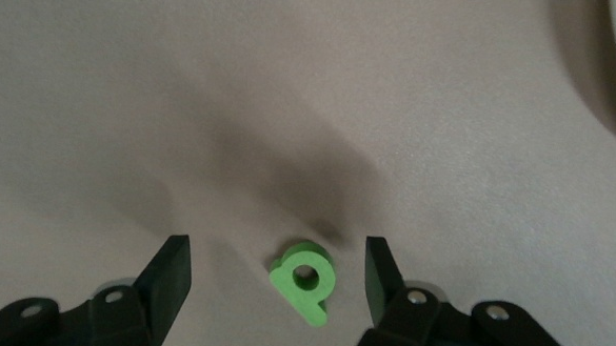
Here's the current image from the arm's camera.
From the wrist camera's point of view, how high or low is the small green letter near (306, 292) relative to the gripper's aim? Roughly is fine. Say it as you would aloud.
one centimetre down

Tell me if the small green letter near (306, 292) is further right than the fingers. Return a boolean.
true

